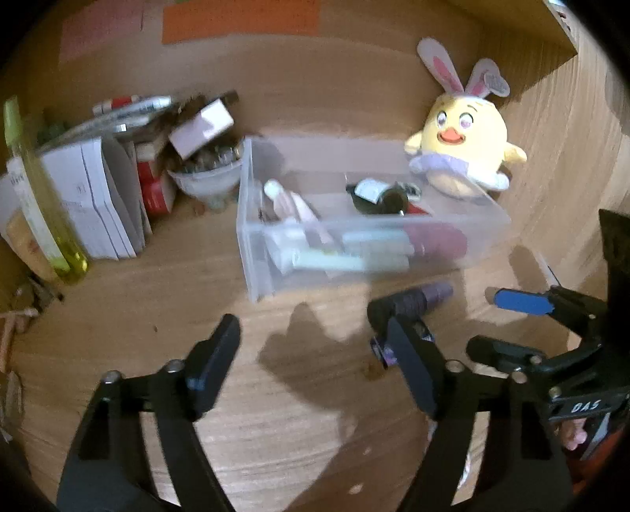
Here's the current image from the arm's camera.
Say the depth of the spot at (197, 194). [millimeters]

254 mm

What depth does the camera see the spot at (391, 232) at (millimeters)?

166 mm

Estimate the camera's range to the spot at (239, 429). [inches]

4.7 in

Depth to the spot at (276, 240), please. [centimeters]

14.7 cm

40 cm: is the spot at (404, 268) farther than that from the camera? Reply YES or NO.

NO

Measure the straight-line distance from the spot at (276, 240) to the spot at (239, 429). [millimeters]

125 mm

